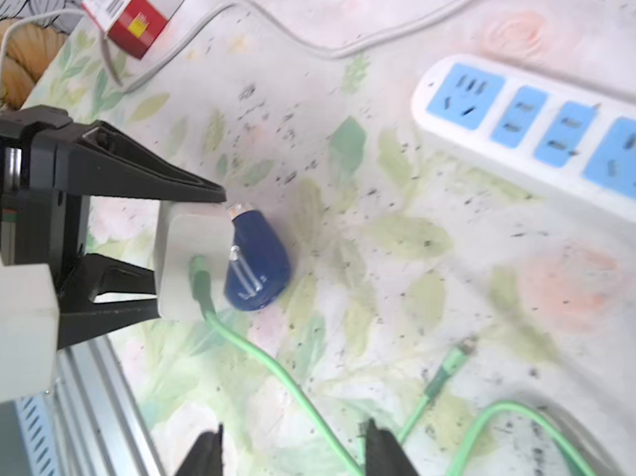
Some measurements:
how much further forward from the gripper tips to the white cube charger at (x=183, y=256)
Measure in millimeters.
112 millimetres.
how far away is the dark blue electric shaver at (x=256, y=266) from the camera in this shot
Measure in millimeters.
289 millimetres.
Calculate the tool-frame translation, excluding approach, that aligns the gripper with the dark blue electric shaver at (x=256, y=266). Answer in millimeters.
28 millimetres left, 74 millimetres down.
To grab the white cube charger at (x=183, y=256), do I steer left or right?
Left.
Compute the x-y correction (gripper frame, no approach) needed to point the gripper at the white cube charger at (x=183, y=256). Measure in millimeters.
56 millimetres left, 24 millimetres down.
